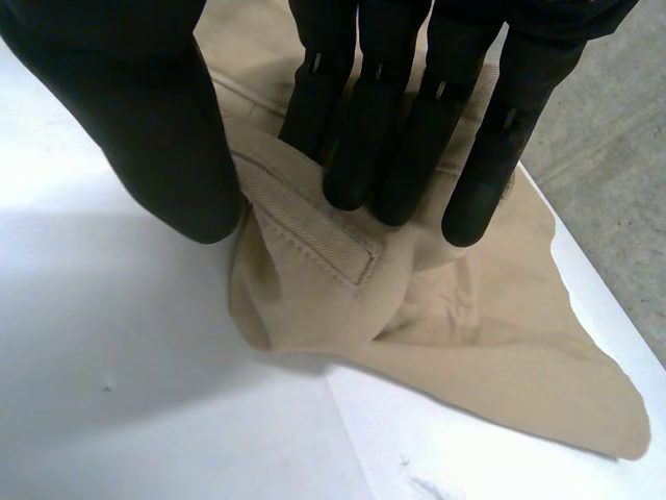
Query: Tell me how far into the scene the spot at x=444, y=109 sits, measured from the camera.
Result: 129 millimetres
